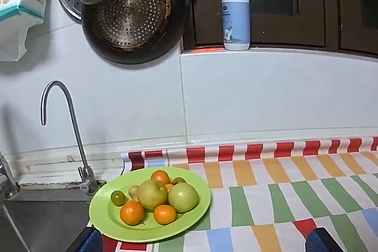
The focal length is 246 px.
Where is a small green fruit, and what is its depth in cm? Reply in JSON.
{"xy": [117, 197], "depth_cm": 42.2}
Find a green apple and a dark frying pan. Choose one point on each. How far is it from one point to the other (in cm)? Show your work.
Green apple: pixel (183, 196), depth ≈ 39.0 cm
Dark frying pan: pixel (135, 15), depth ≈ 40.1 cm
Difference in the image plane ≈ 34.9 cm
Depth difference = 40.1 − 39.0 = 1.1 cm
Straight-line distance = √(difference in the image plane² + depth difference²) = √(34.9² + 1.1²) = 34.9 cm
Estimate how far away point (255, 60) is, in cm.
49.6
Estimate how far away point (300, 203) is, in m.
0.41
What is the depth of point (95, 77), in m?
0.49
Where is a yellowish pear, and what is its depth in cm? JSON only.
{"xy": [153, 194], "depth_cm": 38.0}
